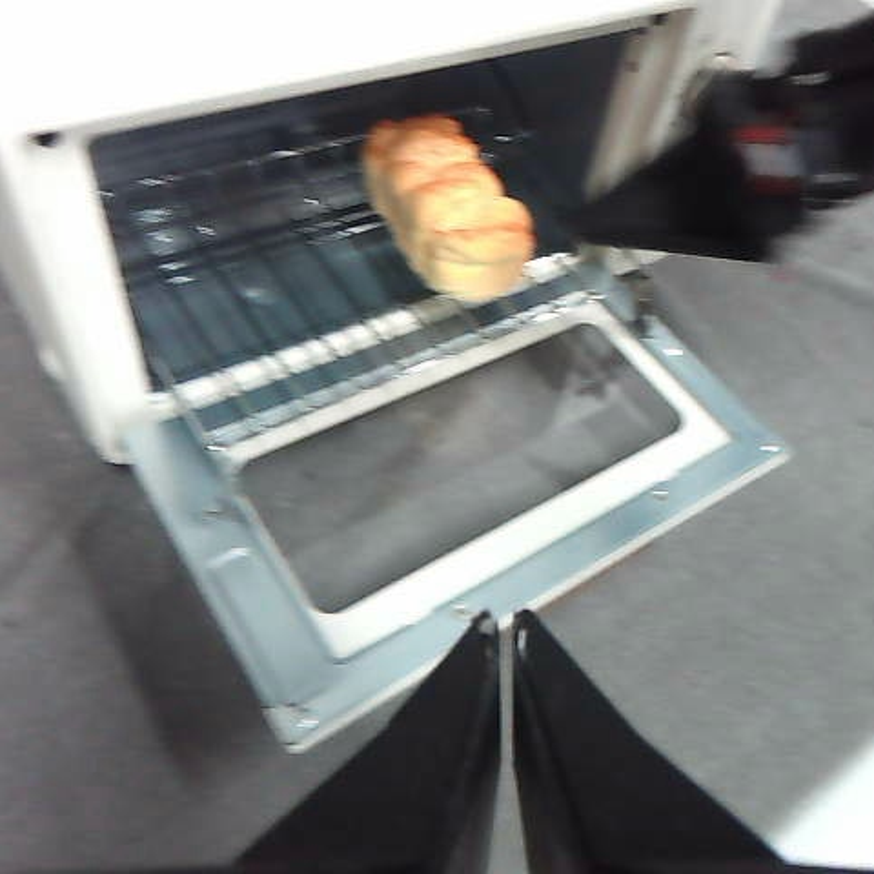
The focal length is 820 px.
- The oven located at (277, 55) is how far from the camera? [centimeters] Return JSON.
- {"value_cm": 27.6}
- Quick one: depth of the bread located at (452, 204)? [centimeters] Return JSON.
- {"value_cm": 40.0}
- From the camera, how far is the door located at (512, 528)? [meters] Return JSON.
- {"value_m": 0.382}
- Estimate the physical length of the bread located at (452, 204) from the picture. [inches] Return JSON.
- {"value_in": 4.6}
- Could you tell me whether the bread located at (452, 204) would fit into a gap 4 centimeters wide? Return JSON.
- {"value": false}
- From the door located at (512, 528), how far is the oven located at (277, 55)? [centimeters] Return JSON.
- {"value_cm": 21.5}
